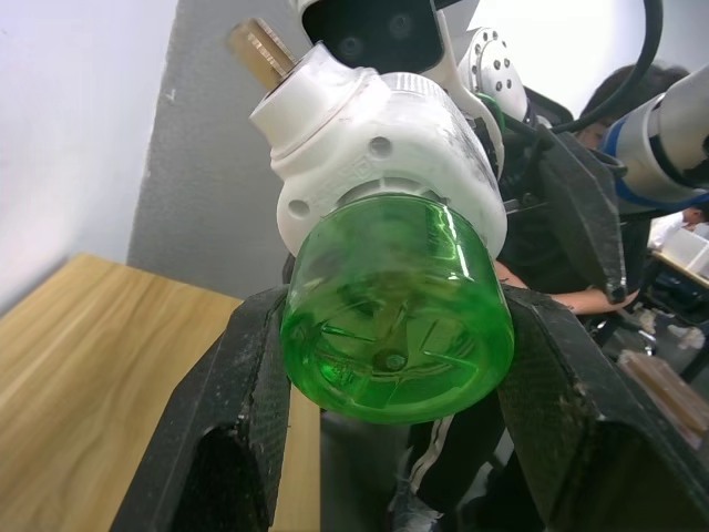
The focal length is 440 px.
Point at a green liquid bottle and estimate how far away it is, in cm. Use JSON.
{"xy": [397, 327], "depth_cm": 7.6}
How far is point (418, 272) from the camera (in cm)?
7.1
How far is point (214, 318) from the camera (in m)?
0.472
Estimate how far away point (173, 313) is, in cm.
45.7
